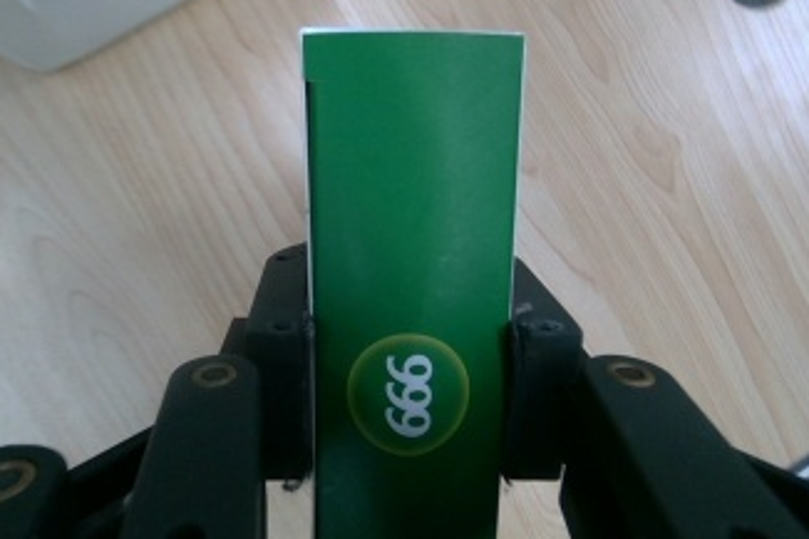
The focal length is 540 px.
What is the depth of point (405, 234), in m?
0.077
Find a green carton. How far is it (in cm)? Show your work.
Pixel: (415, 93)
Edges: (311, 294), (509, 294)
Size in the image = 509 − 311 = 198 px
Real size ≈ 2.9 cm
Distance = focal length × real size ÷ size in the image = 540 × 2.9 ÷ 198 = 7.9 cm
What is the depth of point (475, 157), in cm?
7.6
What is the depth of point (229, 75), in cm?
25.4
